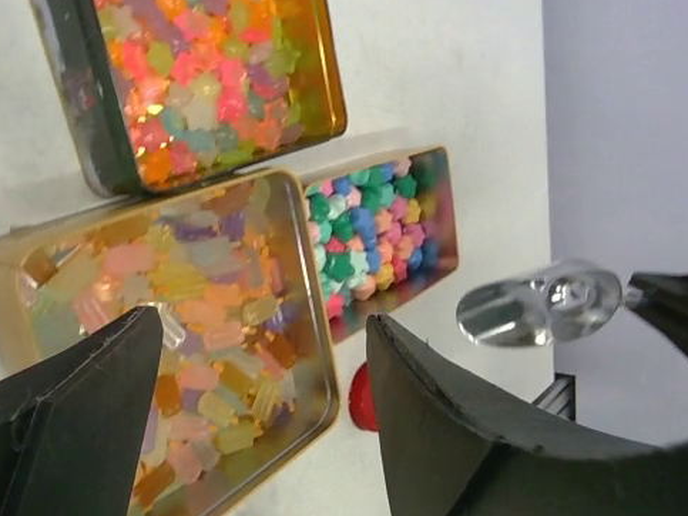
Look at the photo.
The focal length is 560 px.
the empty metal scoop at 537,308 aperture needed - 5.5cm
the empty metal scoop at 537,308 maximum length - 11.2cm
